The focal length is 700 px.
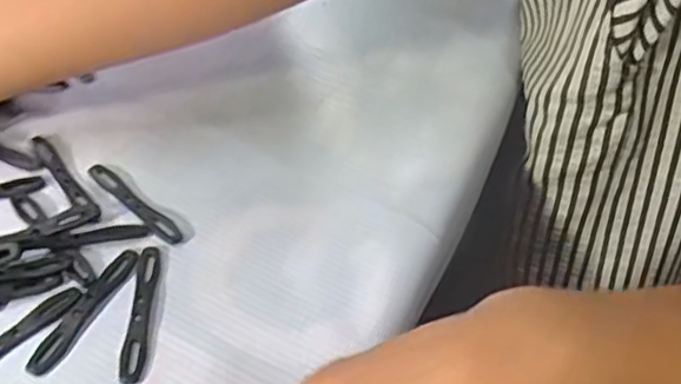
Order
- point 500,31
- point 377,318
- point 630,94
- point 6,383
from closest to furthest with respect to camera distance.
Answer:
point 6,383 < point 377,318 < point 630,94 < point 500,31

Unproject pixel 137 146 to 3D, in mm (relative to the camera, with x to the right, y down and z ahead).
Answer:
(-109, -24, 377)

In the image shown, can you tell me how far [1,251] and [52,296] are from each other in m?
0.030

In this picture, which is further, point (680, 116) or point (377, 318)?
point (680, 116)

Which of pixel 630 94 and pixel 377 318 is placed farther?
pixel 630 94

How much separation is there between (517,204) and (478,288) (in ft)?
0.329

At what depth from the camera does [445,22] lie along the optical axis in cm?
47.1

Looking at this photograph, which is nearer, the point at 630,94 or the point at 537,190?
the point at 630,94

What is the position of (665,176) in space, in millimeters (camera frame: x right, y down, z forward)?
(200, -10, 430)

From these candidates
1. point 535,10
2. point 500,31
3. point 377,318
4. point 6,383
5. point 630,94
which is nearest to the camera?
point 6,383

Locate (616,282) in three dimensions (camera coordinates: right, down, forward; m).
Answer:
(0.194, 0.063, 0.490)

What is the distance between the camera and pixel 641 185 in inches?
17.24

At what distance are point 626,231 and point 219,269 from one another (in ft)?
0.915

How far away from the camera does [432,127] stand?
407 millimetres

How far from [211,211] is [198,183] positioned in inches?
0.82

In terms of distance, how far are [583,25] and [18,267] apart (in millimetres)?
293

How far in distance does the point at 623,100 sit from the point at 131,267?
0.879 feet

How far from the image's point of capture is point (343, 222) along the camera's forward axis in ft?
1.166

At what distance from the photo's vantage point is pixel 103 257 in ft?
1.074

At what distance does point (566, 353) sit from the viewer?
19.5 centimetres

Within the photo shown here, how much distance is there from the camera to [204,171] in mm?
371

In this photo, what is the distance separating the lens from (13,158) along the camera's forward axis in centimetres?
36.5

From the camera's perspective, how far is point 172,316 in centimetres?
31.0
